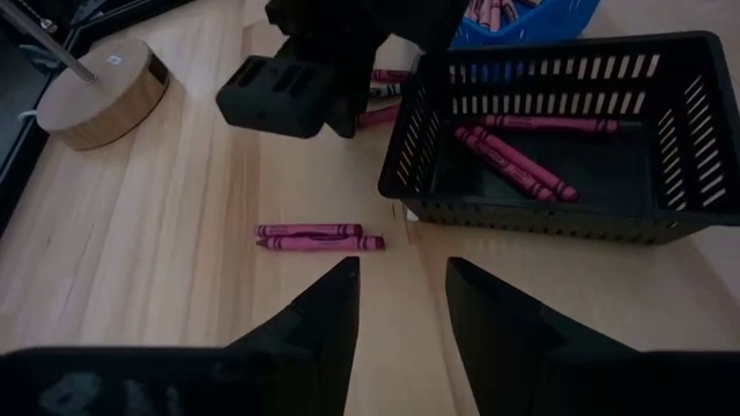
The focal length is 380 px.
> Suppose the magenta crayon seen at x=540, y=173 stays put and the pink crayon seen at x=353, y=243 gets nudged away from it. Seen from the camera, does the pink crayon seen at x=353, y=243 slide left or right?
Left.
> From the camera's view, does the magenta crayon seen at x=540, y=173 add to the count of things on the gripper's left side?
No.
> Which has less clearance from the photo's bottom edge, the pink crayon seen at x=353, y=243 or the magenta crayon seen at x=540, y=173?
The pink crayon.
